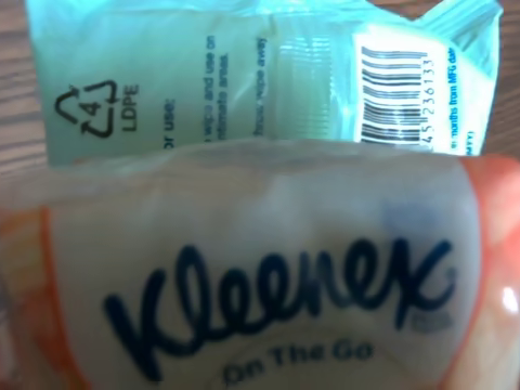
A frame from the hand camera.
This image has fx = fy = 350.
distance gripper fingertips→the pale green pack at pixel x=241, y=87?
9.3 cm
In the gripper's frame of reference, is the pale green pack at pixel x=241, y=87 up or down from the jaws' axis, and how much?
4.9 cm up
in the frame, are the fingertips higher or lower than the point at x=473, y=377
higher
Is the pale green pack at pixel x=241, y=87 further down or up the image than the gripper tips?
up
